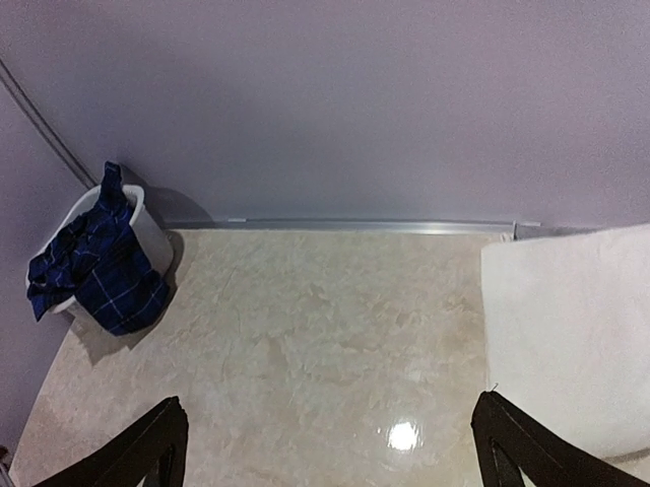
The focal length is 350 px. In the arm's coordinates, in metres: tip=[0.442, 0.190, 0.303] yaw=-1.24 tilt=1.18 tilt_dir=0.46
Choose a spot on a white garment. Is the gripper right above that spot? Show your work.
White garment: at (567, 298)
Spot straight below the gripper: (419, 469)
Gap right in the image ≈ 0.172 m
Gap up in the image ≈ 0.114 m
Image right, in the arm's axes = (cos(yaw), sin(yaw)) = (cos(-1.24), sin(-1.24)) = (0.325, -0.946)
Image up, in the arm's axes = (-sin(yaw), cos(yaw)) = (0.946, 0.325)
Move = gap right × image right + gap up × image up = 0.172 × (0.325, -0.946) + 0.114 × (0.946, 0.325) = (0.164, -0.126) m
New position = tip + move = (0.442, 0.190) + (0.164, -0.126) = (0.606, 0.064) m
Distance to move = √(0.164² + (-0.126)²) = 0.207 m
Lined up (within 0.02 m)? 0.207 ≥ 0.02, so no
